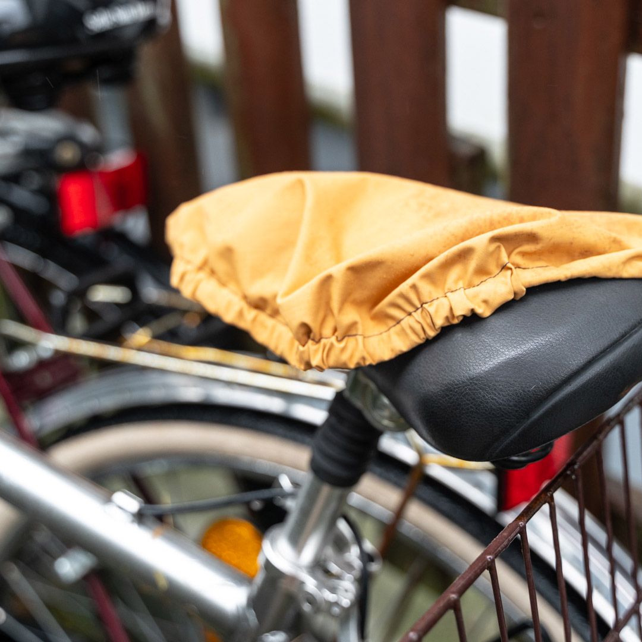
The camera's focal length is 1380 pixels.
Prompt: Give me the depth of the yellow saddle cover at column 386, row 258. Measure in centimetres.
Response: 61.7 cm

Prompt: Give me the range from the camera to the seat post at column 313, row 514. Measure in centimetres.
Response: 74.4 cm

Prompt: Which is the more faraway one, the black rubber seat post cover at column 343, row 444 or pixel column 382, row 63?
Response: pixel column 382, row 63

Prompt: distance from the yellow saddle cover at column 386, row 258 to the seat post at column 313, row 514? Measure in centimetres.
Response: 18.7 cm

